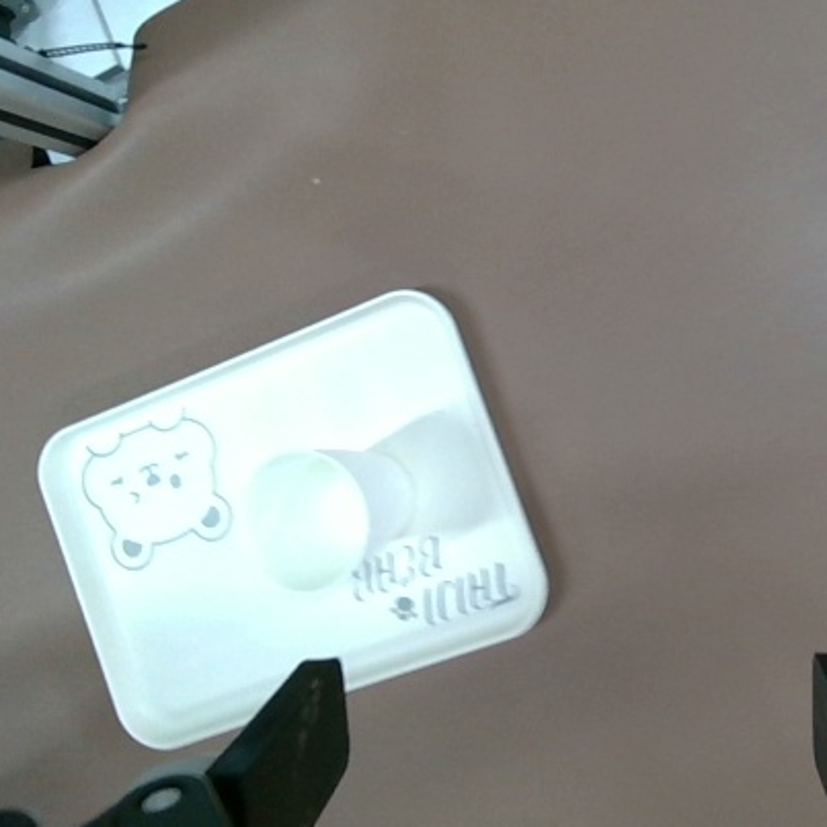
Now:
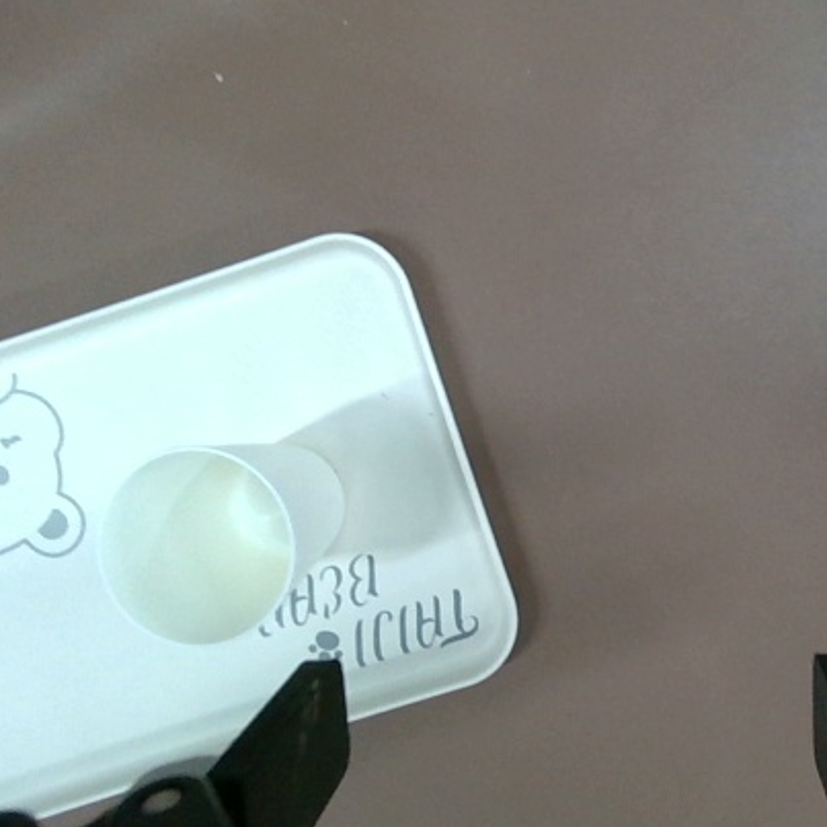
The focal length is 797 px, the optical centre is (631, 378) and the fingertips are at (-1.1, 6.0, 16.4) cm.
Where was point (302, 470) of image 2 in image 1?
[380, 471]
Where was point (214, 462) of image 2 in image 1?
[317, 464]
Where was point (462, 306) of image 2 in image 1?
[496, 340]
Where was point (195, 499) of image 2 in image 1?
[304, 491]
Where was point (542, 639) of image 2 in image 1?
[570, 603]
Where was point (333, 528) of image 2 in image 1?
[404, 516]
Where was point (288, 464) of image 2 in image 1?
[369, 466]
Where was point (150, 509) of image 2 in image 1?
[272, 498]
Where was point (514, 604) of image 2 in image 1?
[544, 575]
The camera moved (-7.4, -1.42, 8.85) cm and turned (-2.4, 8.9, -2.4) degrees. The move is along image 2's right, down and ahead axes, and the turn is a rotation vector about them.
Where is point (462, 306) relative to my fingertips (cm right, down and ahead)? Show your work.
Same point in image 1: (496, 340)
Lens distortion: small
With the camera's turn undone = (496, 340) rotated by (2.4, -8.9, 2.4) degrees = (366, 296)
Disparity in x = 366 − 462 = -96 px
Pixels from centre = 366 − 631 = -265 px
Depth = (focal length × move right − pixels from centre × move ahead) / disparity = (797 × (-7.4) − (-265) × 8.85) / (-96) = (-5897.8 − (-2345.25)) / (-96) = -3552.55 / (-96) = 37.0 cm
Right of the camera = (x − centre x) × depth / focal length = (462 − 631) × 37.0 / 797 = -7.8 cm
Down from the camera = (y − centre y) × depth / focal length = (306 − 378) × 37.0 / 797 = -3.3 cm
From the fingertips = (right, down, depth) − fingertips = (-7.8, -3.3, 37.0) − (-1.1, 6.0, 16.4) = (-6.7, -9.3, 20.6) cm
Is that point where the fingertips would close? no
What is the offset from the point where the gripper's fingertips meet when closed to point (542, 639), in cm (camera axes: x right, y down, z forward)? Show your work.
Same point in image 1: (570, 603)
Lens distortion: small
With the camera's turn undone = (570, 603) rotated by (2.4, -8.9, 2.4) degrees = (435, 567)
Disparity in x = 435 − 542 = -107 px
Pixels from centre = 435 − 631 = -196 px
Depth = (focal length × move right − pixels from centre × move ahead) / disparity = (797 × (-7.4) − (-196) × 8.85) / (-107) = (-5897.8 − (-1734.6)) / (-107) = -4163.2 / (-107) = 38.9 cm
Right of the camera = (x − centre x) × depth / focal length = (542 − 631) × 38.9 / 797 = -4.3 cm
Down from the camera = (y − centre y) × depth / focal length = (639 − 378) × 38.9 / 797 = 12.7 cm
From the fingertips = (right, down, depth) − fingertips = (-4.3, 12.7, 38.9) − (-1.1, 6.0, 16.4) = (-3.2, 6.7, 22.5) cm
Is that point where the fingertips would close? no
